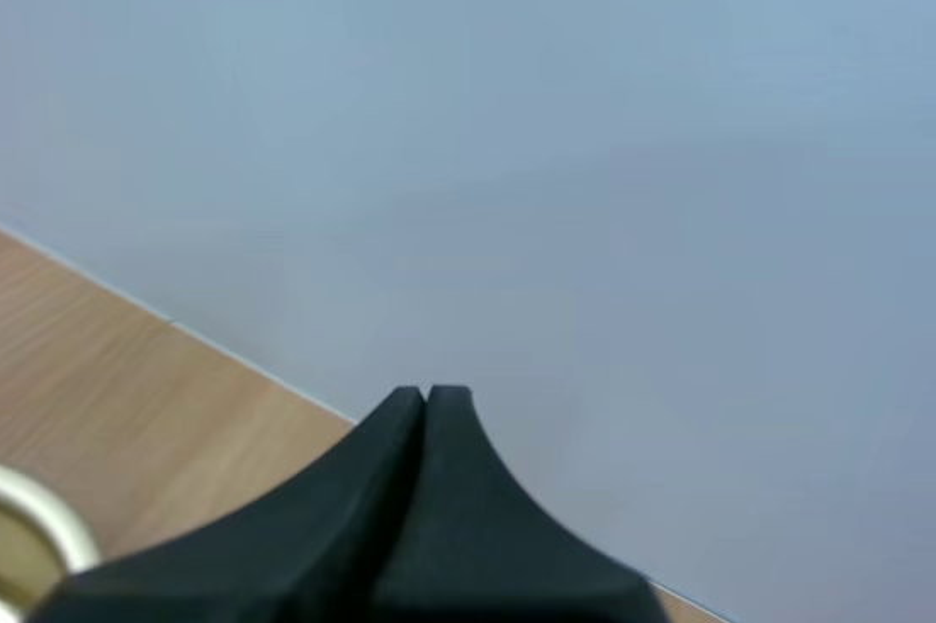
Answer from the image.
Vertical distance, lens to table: 34.3 cm
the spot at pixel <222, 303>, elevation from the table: 4.1 cm
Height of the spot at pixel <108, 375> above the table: 0.0 cm
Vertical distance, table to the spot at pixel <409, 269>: 13.4 cm
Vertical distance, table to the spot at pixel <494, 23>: 26.1 cm
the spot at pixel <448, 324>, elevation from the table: 11.3 cm
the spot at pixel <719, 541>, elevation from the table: 6.4 cm
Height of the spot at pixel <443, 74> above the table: 23.4 cm
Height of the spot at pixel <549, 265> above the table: 17.3 cm
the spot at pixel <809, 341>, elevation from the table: 19.5 cm
